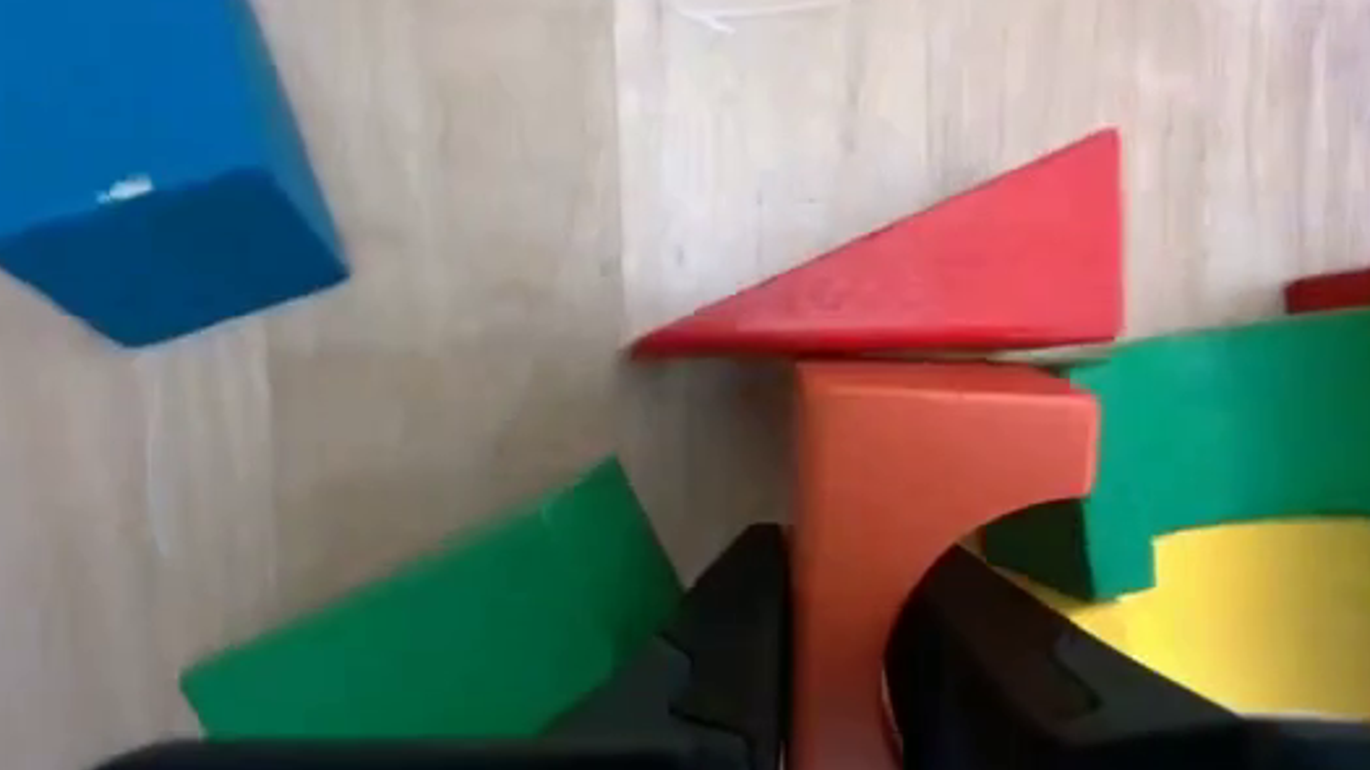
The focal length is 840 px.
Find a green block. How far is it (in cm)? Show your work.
Location: (1290, 418)
Edges: (1200, 331), (1245, 519)
Size in pixels = √((1245 - 1200)² + (519 - 331)²) = 193 px
True size ≈ 2.8 cm
Distance = focal length × true size / size in pixels = 840 × 2.8 / 193 = 12.2 cm
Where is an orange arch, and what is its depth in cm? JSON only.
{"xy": [940, 445], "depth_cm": 8.3}
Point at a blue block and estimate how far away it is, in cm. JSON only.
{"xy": [142, 199], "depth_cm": 8.8}
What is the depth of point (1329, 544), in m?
0.12
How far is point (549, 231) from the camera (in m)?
0.12
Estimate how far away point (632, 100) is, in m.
0.12
